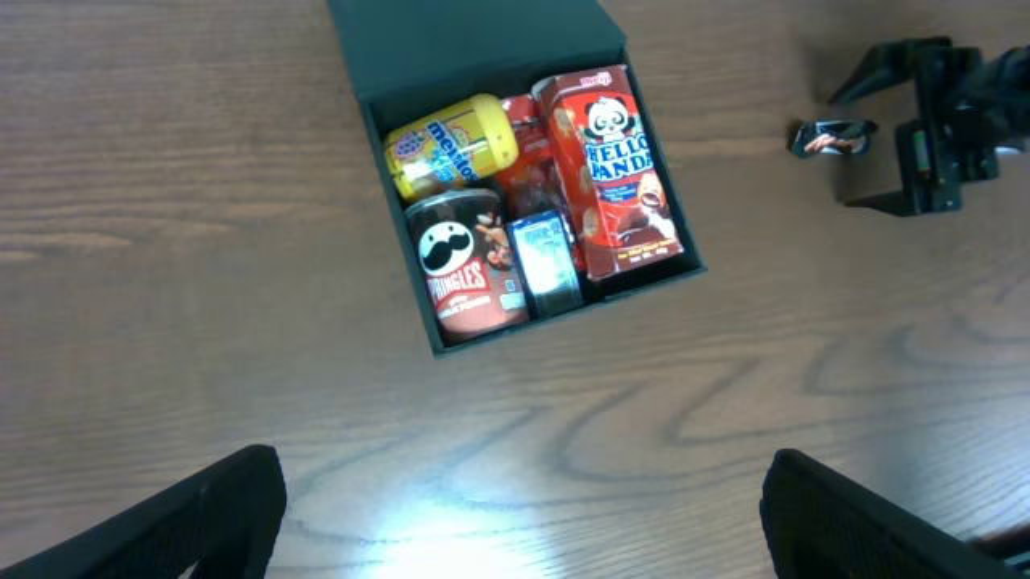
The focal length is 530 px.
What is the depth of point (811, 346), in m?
0.462
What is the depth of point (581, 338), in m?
0.429
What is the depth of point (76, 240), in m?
0.380
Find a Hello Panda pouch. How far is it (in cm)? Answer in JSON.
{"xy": [613, 190], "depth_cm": 36.0}
